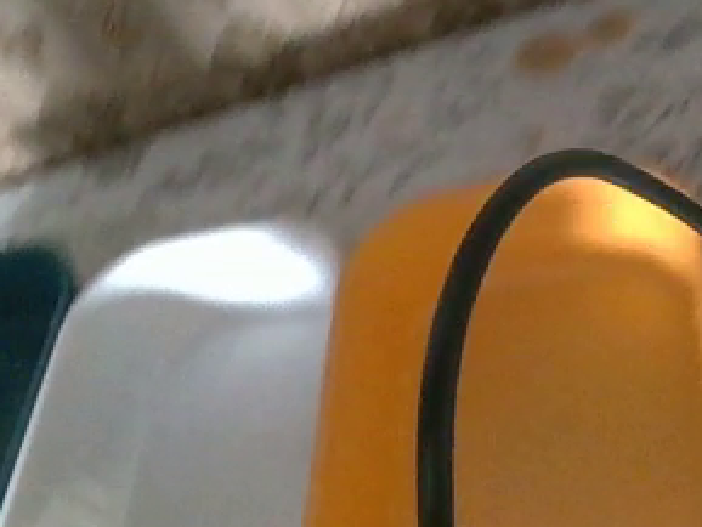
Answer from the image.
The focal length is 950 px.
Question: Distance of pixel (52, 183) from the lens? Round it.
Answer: about 70 cm

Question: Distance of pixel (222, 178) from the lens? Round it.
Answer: about 62 cm

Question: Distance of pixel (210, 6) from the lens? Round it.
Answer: about 61 cm

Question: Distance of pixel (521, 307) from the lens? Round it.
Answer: about 46 cm

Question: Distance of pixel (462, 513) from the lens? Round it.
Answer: about 42 cm

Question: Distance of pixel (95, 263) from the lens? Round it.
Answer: about 63 cm

